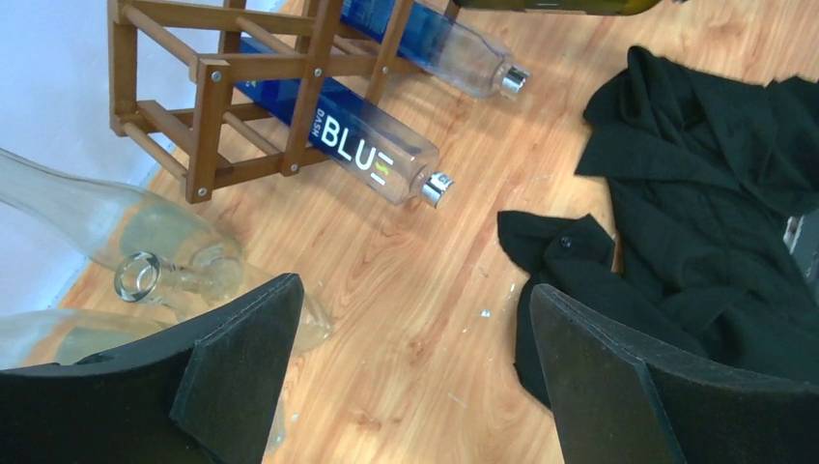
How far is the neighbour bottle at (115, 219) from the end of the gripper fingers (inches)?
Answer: 12.4 in from the fingertips.
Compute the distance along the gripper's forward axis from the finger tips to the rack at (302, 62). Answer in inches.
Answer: 10.9 in or so.
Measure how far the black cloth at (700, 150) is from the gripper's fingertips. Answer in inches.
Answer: Approximately 16.7 in.
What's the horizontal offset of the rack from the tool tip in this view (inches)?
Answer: About 4.2 in to the left, I think.
